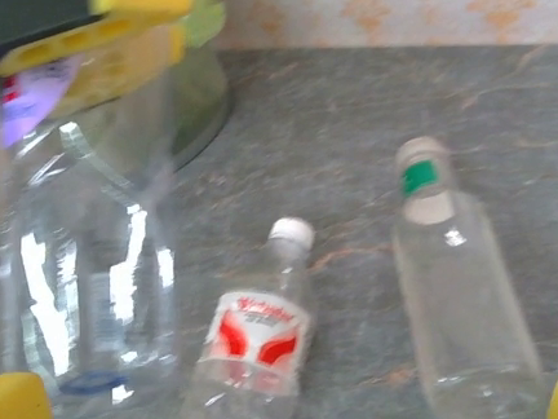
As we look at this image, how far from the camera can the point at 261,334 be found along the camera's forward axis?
1.016ft

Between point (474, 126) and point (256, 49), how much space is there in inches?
13.17

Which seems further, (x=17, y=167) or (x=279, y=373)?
(x=279, y=373)

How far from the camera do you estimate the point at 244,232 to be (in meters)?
0.457

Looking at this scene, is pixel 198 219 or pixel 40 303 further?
pixel 198 219

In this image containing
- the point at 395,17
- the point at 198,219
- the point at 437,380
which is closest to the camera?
the point at 437,380

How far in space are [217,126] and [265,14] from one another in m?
0.166

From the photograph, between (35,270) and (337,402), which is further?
(337,402)

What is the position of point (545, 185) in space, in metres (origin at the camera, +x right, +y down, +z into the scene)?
(0.198, -0.018, 0.365)

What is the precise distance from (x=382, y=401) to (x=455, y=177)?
18.6cm

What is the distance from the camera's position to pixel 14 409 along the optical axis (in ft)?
0.282

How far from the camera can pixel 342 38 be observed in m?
0.589

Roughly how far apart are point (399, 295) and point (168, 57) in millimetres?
237

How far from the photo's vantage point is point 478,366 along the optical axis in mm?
243

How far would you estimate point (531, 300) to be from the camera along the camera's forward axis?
0.318 meters

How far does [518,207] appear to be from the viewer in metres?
0.363

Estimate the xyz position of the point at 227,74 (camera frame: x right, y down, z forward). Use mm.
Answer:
(-65, -173, 649)

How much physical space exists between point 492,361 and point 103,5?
225 millimetres

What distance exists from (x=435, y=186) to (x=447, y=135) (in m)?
0.117

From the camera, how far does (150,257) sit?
0.593 feet

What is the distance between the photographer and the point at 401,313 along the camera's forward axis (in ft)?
1.141

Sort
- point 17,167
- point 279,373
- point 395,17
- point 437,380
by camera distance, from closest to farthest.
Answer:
1. point 17,167
2. point 437,380
3. point 279,373
4. point 395,17

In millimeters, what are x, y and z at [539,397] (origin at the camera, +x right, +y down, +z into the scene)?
(134, 97, 253)
